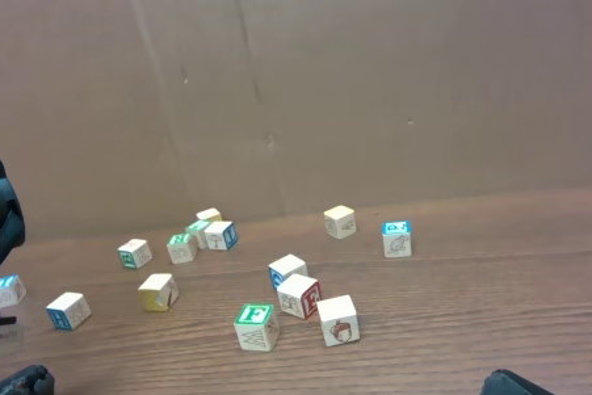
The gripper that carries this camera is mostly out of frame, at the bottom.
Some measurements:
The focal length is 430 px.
The along-axis distance from the fingertips to the blue-faced cube at 394,228 works out to 367 mm.
Measured against the claw, the blue-faced cube at 394,228 lies right.
